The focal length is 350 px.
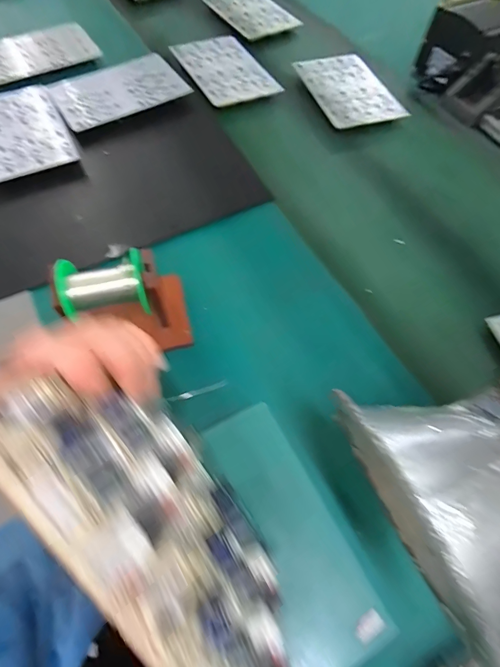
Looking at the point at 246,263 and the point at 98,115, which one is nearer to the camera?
the point at 246,263

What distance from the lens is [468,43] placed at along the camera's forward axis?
0.60m

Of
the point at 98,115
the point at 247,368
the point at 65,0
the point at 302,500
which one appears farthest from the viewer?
the point at 65,0

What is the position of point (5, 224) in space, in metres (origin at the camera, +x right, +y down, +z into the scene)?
(-0.338, -0.150, 0.480)

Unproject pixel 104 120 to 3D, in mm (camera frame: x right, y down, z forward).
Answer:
(-236, -346, 564)

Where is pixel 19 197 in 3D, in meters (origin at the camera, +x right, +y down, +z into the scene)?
(-0.333, -0.197, 0.503)

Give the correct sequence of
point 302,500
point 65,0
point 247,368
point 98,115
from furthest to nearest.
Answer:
point 65,0 > point 98,115 > point 247,368 > point 302,500

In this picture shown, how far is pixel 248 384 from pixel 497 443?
0.29 meters

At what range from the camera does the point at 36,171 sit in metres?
0.50

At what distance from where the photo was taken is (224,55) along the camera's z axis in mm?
672

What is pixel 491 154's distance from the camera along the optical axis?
0.57 m

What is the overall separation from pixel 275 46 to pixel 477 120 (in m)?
0.46

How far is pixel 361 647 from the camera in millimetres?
279

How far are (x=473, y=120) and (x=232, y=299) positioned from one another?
521mm

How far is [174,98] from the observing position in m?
0.59

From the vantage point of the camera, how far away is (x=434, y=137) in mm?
577

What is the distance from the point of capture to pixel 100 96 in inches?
22.70

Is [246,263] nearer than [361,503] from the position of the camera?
No

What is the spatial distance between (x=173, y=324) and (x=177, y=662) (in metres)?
0.31

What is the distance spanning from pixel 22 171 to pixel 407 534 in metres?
0.64

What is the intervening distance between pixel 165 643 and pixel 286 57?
97.6 centimetres

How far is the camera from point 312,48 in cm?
75.7

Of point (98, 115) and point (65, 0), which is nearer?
point (98, 115)
